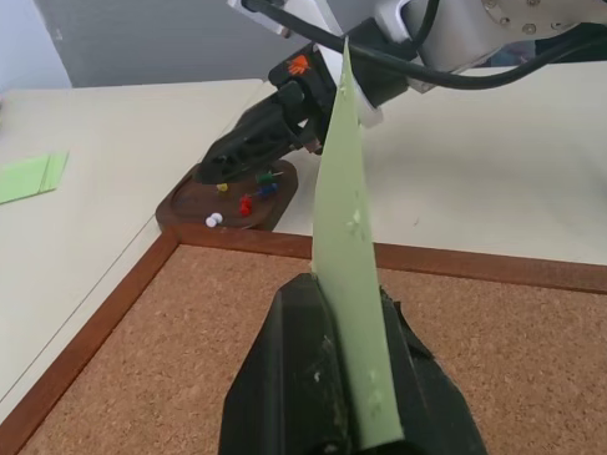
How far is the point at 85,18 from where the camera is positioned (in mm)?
797

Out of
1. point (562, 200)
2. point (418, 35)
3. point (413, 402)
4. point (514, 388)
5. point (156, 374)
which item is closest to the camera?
point (413, 402)

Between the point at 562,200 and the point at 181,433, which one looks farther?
the point at 562,200

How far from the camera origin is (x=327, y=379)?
6.2cm

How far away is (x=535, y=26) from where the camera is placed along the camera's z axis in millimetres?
244

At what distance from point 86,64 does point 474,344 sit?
2.608ft

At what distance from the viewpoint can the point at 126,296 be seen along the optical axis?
279mm

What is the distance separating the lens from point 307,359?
0.211 ft

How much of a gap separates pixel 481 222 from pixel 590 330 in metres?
0.105

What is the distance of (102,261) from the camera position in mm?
340

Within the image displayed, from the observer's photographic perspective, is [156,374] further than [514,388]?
Yes

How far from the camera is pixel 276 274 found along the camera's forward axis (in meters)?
0.273

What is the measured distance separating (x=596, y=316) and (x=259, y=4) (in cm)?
22.0

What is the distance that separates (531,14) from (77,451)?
28.6cm

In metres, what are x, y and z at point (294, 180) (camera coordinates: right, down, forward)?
(-0.007, -0.034, 0.358)

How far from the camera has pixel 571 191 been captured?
0.317 meters

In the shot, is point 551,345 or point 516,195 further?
point 516,195

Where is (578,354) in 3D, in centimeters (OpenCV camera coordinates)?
(11.4, 5.3, 20.4)

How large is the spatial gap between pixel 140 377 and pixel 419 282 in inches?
5.74

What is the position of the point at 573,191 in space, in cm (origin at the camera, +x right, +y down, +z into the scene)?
(17.1, -2.3, 31.7)

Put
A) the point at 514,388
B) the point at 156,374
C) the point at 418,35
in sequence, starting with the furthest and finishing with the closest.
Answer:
1. the point at 418,35
2. the point at 156,374
3. the point at 514,388

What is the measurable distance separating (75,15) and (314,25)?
691 mm

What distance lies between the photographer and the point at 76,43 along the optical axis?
0.786 m
